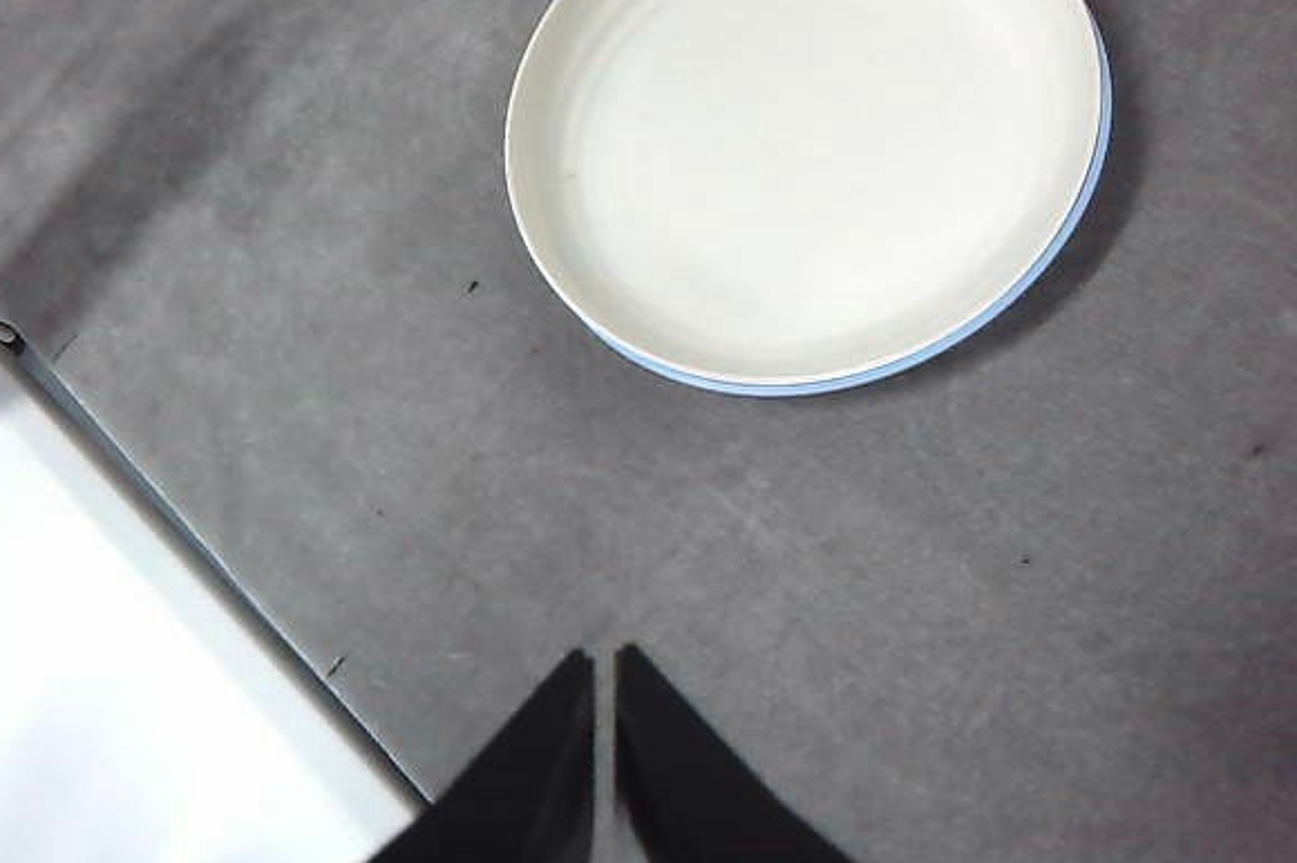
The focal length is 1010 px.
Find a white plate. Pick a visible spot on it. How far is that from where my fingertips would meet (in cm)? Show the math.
Where the fingertips would meet: at (607, 681), depth ≈ 12.3 cm
White plate: at (806, 128), depth ≈ 37.6 cm
Ahead = object depth - fingertip depth = 37.6 - 12.3 = 25.3 cm
Right of the fingertips ≈ 7.6 cm
Down from the fingertips ≈ -14.5 cm
Total distance = sqrt(ahead^2 + right^2 + down^2) = sqrt(25.3^2 + 7.6^2 + (-14.5)^2) = 30.1 cm
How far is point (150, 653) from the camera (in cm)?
40.0
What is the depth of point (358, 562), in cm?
38.7
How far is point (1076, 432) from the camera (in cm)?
31.3
